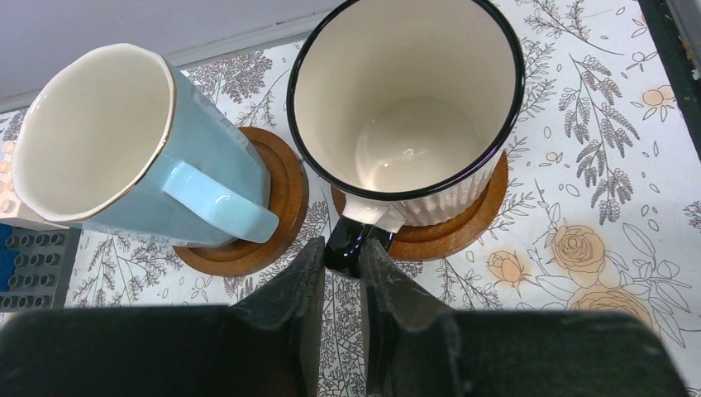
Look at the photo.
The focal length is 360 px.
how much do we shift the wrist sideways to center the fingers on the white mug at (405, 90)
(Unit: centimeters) Right 3.1 centimeters.
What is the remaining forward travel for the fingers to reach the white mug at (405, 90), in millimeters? Approximately 91 millimeters.
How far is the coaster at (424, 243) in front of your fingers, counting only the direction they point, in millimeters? Approximately 35 millimeters.
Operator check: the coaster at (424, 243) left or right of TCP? Right.
